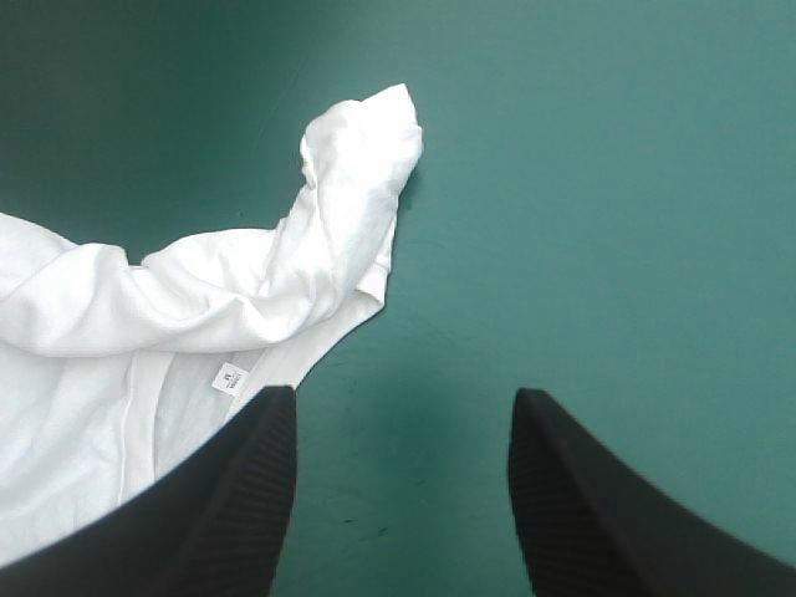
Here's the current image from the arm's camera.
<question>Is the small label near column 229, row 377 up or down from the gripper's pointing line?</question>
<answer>It's down in the gripper's frame.</answer>
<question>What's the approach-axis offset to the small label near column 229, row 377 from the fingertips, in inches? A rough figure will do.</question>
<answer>Approximately 8 inches.</answer>
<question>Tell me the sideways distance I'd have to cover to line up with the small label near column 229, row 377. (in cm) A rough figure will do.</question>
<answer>9 centimeters to the left, approximately.</answer>
